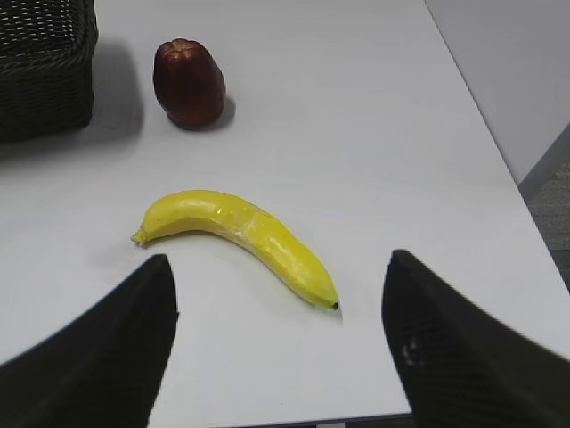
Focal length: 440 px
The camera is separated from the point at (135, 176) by 41 cm.
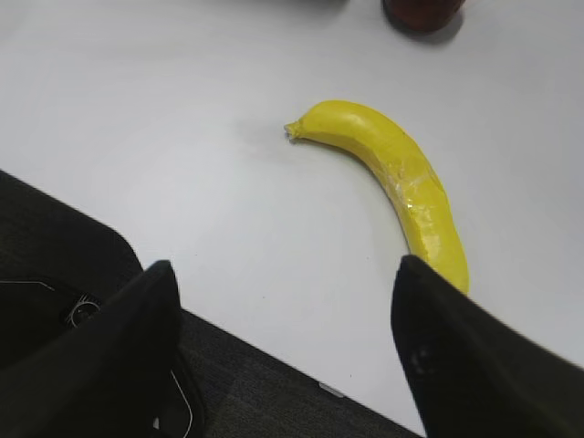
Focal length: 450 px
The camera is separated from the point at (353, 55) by 36 cm.
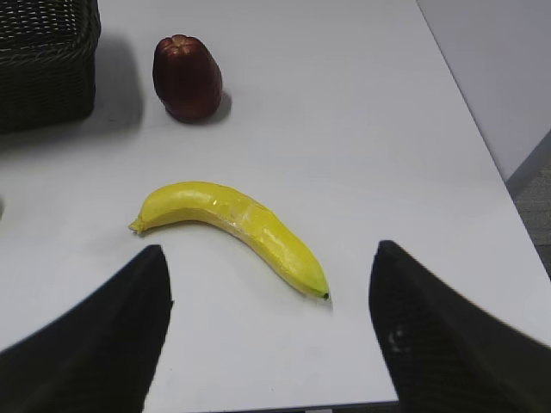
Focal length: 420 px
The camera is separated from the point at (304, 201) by 40 cm.
